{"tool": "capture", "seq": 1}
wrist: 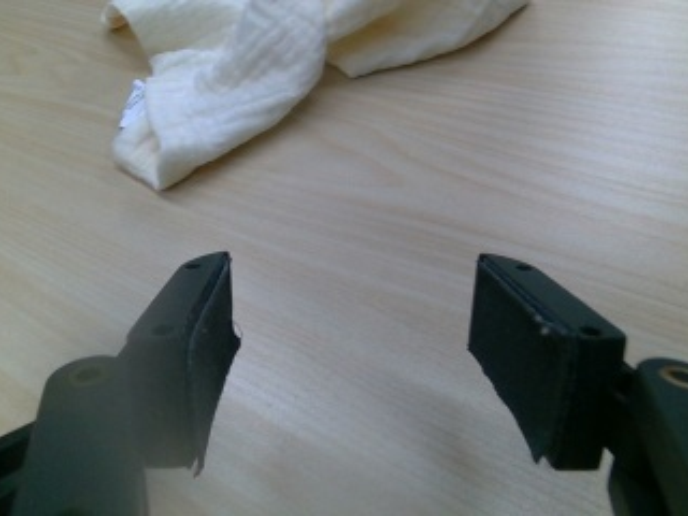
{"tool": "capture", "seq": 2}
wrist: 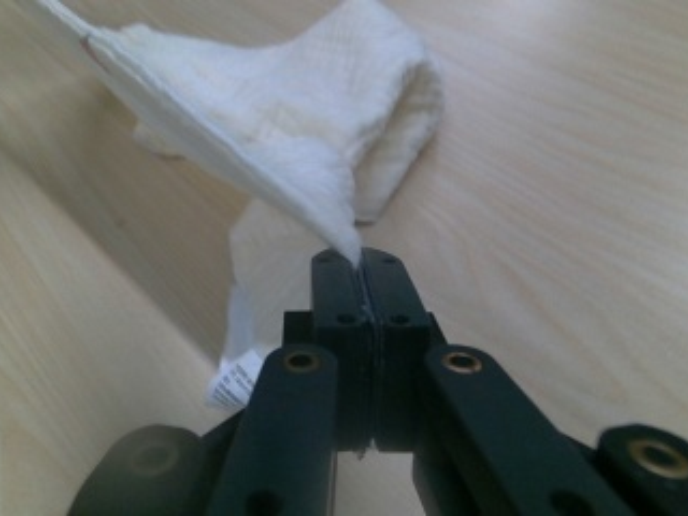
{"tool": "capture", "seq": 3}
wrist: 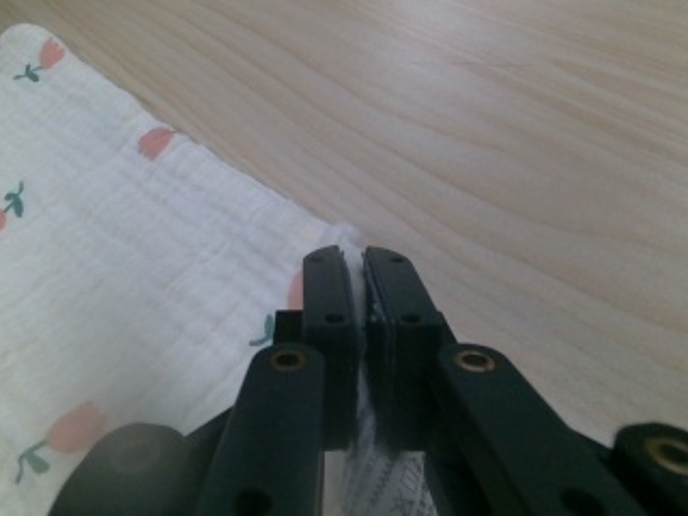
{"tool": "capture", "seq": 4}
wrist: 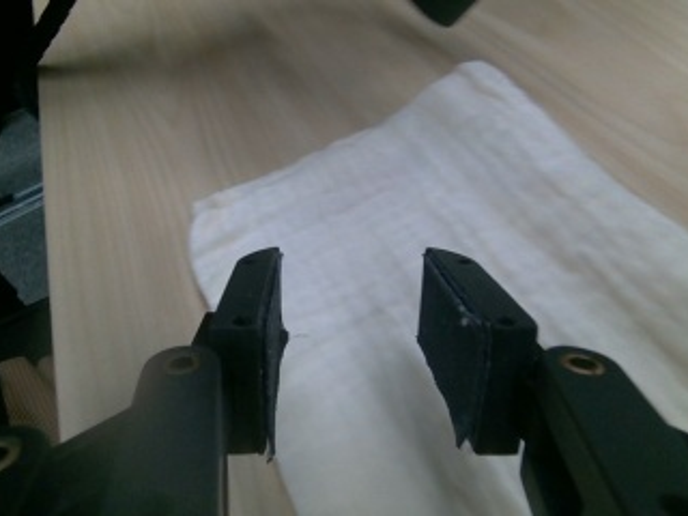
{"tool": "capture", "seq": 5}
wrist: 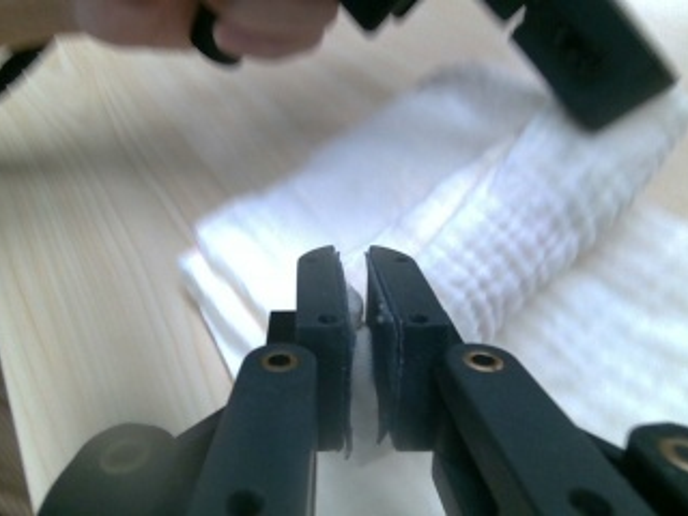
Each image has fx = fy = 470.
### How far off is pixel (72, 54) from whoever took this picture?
303 millimetres

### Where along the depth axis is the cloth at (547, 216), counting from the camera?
135 millimetres

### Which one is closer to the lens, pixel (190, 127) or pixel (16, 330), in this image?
pixel (16, 330)

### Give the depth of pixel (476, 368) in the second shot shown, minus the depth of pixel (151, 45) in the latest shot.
-106 millimetres

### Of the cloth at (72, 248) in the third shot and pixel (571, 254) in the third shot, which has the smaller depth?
pixel (571, 254) in the third shot

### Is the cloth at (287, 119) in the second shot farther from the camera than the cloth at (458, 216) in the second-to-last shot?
yes

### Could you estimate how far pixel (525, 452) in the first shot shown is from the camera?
124 millimetres

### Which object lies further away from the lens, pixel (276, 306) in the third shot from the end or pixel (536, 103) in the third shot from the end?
pixel (536, 103) in the third shot from the end

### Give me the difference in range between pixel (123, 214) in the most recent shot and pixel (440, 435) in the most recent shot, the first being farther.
133 millimetres

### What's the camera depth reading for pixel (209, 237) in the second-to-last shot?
186 millimetres

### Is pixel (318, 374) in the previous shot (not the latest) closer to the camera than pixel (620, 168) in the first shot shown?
yes

